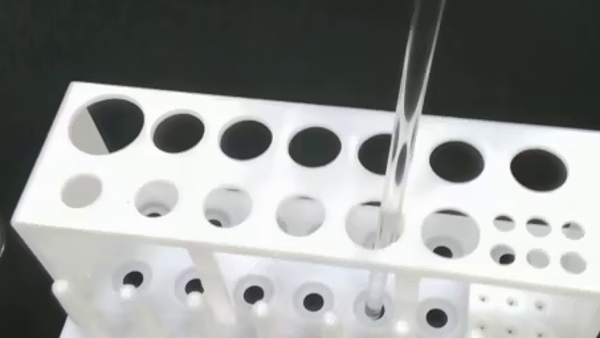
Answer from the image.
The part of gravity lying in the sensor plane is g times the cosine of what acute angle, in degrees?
57 deg
